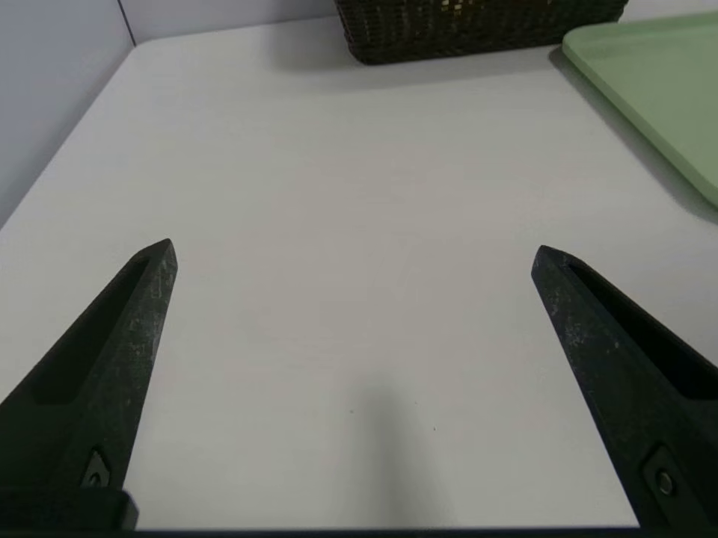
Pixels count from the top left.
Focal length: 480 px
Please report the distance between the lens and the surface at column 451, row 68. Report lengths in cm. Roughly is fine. ~43 centimetres
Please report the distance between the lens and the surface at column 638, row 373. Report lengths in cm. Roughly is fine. ~9 centimetres
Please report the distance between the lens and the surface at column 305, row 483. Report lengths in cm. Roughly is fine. ~17 centimetres
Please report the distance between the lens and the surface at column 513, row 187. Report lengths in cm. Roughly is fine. ~30 centimetres
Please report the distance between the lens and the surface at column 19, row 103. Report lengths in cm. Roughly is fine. ~35 centimetres
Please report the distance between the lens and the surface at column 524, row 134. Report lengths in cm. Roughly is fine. ~34 centimetres
